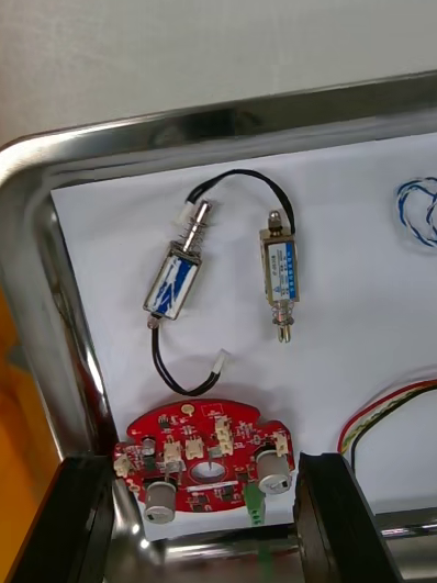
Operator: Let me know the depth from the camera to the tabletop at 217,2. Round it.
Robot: About 6 inches.
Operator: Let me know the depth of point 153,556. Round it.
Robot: About 10 inches.
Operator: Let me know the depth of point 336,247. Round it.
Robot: About 8 inches.
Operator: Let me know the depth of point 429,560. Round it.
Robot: About 9 inches.
